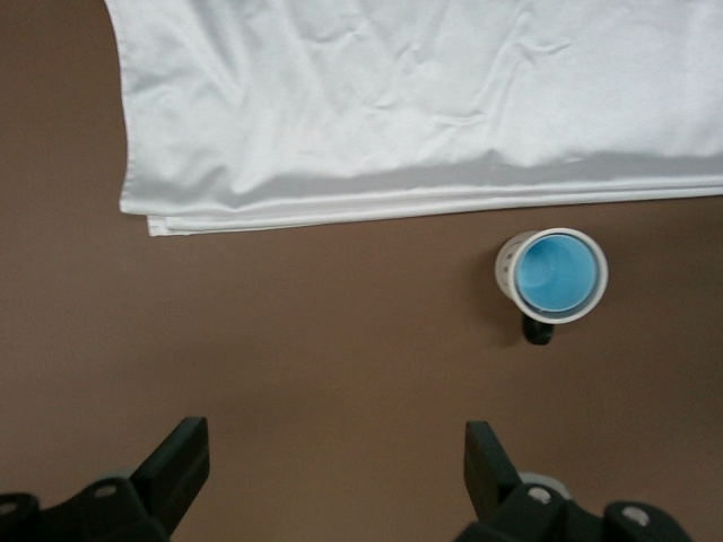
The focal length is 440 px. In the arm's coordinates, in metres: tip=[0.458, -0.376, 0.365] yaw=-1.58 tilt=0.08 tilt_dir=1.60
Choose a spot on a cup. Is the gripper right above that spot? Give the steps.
Cup: pixel (550, 271)
Going straight down, the gripper lands at: (380, 299)
Gap right in the image ≈ 0.196 m
Gap up in the image ≈ 0.034 m
Image right, in the arm's axes = (cos(yaw), sin(yaw)) = (cos(-1.58), sin(-1.58)) = (-0.009, -1.000)
Image up, in the arm's axes = (-sin(yaw), cos(yaw)) = (1.000, -0.009)
Move = gap right × image right + gap up × image up = 0.196 × (-0.009, -1.000) + 0.034 × (1.000, -0.009) = (0.032, -0.196) m
New position = tip + move = (0.458, -0.376) + (0.032, -0.196) = (0.490, -0.572) m
Distance to move = √(0.032² + (-0.196)²) = 0.199 m
Lined up (within 0.02 m)? 0.199 ≥ 0.02, so no
